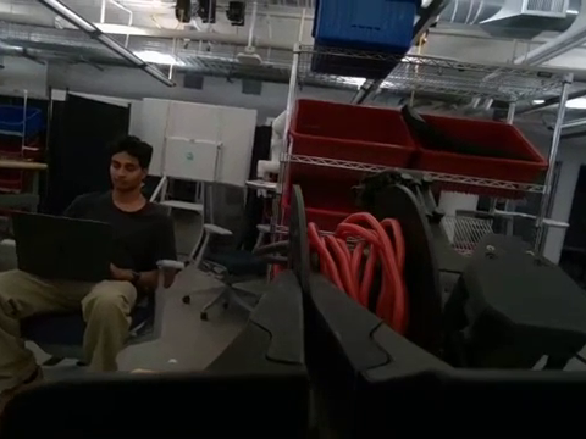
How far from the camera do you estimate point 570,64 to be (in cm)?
383.3

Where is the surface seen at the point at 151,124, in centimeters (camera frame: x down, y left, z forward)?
(-115.8, 172.9, 474.7)

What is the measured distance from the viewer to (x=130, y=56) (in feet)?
15.040

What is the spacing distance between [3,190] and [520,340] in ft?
13.343

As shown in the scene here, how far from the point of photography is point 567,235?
533.2cm

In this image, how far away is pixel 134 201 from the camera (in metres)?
1.820

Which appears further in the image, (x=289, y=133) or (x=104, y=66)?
(x=104, y=66)

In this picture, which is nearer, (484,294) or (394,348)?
(394,348)

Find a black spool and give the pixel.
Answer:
(429, 232)

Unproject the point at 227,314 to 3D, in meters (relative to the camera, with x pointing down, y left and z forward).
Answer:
(0.745, 0.517, 3.081)

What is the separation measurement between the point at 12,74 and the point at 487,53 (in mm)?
5556

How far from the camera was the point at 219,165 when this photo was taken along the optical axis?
4762 millimetres

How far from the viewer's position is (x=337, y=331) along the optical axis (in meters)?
0.073

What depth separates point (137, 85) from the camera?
496.7cm

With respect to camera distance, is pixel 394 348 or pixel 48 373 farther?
pixel 48 373

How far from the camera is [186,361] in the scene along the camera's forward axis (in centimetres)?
225.3

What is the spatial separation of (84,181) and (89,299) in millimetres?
2665

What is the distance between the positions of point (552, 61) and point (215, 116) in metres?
3.516

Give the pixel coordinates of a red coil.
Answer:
(368,264)
